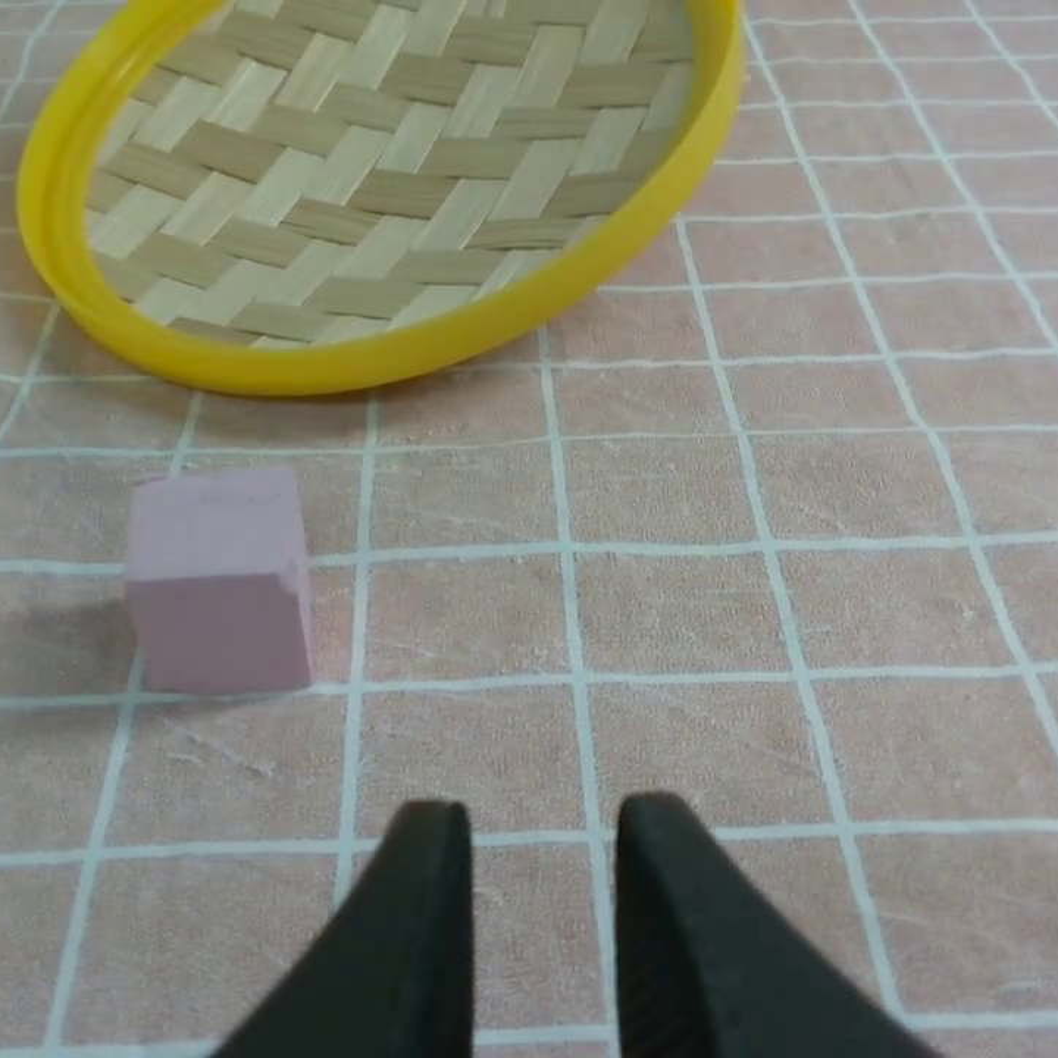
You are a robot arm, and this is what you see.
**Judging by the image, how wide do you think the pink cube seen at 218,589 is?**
3.6 cm

